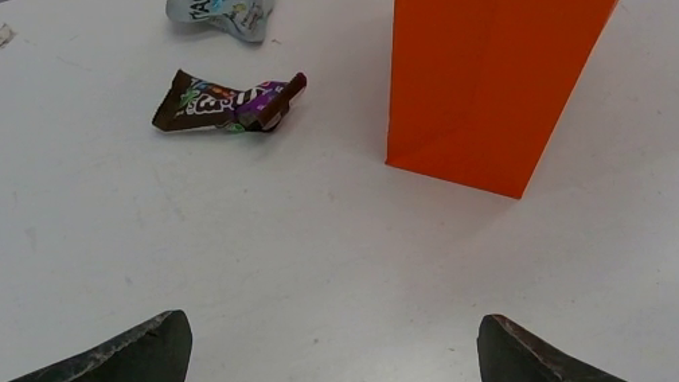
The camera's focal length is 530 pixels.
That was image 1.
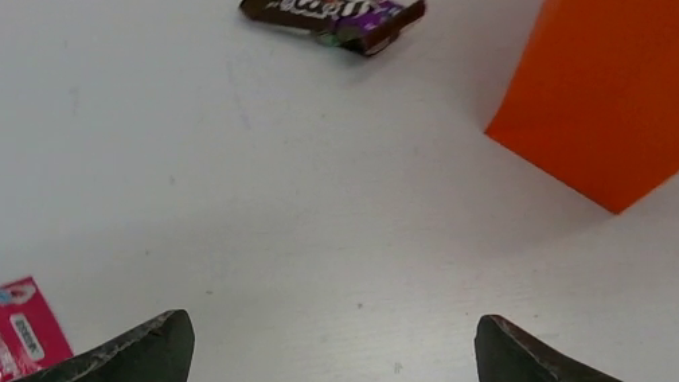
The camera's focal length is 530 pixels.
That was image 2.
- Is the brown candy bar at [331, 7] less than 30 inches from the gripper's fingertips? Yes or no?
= Yes.
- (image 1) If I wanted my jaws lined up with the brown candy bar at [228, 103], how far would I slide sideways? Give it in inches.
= 4 to the left
